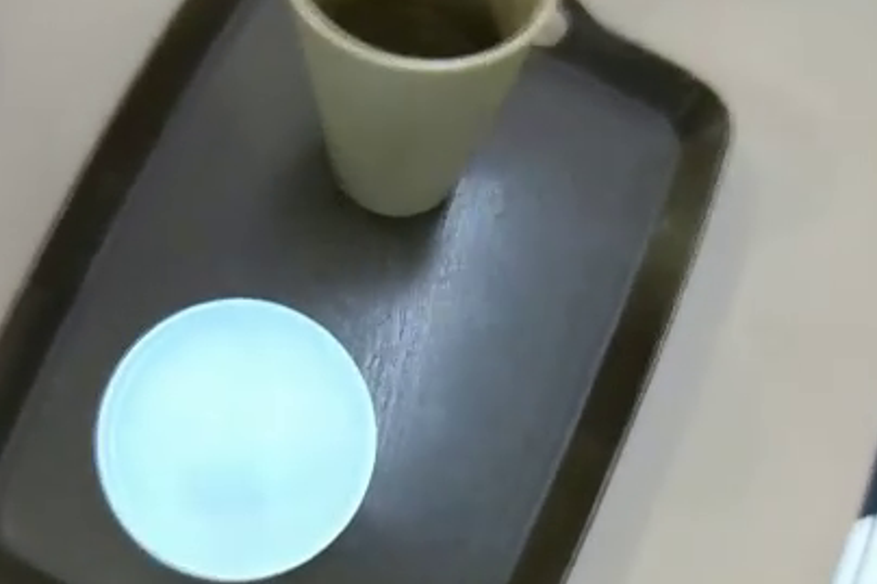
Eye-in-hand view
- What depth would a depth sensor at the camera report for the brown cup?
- 321mm
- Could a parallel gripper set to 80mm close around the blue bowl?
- No
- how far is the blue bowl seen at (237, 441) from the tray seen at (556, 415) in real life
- 152mm
